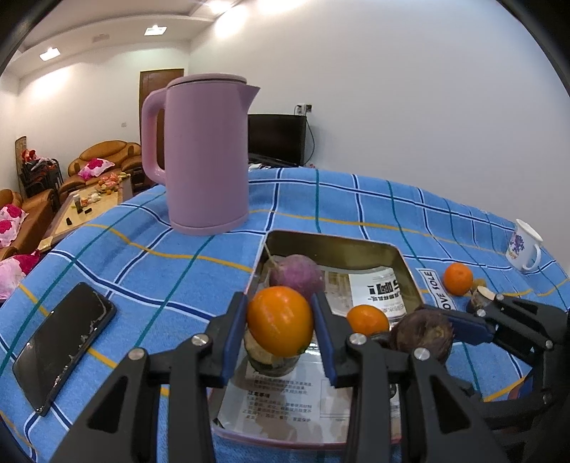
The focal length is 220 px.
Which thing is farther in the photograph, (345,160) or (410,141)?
(345,160)

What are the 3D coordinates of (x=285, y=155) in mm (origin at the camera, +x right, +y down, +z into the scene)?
(60, -789, 1828)

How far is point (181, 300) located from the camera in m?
0.192

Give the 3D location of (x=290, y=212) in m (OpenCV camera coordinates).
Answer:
(0.021, -0.056, 0.381)

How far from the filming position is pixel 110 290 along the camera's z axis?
0.613 ft

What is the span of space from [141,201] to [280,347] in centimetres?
36.3

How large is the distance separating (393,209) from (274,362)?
0.373 meters

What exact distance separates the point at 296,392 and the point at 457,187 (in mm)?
1480

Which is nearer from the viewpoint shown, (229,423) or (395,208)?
(229,423)

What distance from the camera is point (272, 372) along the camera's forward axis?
13.3 centimetres

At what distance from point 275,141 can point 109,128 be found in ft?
10.555

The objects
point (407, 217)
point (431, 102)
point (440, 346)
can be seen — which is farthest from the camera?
point (431, 102)

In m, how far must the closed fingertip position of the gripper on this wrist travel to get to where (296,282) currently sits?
0.047

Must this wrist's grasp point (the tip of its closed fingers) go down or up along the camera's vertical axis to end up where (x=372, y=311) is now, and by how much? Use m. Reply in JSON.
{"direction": "down", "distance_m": 0.021}

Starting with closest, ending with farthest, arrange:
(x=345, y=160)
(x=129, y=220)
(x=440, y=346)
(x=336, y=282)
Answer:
1. (x=440, y=346)
2. (x=336, y=282)
3. (x=129, y=220)
4. (x=345, y=160)

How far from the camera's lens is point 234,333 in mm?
86

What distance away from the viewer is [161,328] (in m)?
0.161

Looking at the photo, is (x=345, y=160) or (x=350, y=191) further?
(x=345, y=160)

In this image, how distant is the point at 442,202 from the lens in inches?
15.11

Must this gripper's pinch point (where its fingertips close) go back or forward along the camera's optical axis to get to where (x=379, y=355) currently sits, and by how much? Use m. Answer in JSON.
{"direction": "back", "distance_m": 0.065}

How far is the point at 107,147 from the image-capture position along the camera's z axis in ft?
7.956

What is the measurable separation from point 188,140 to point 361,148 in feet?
4.933

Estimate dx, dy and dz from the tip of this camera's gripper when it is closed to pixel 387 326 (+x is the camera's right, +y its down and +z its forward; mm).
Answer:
(88, 32, 22)

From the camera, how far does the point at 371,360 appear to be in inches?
2.54

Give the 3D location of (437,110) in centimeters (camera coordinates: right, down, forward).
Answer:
(99.3, -83.3, 90.1)

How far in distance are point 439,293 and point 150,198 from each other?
486 mm

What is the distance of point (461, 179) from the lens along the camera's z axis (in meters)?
0.956
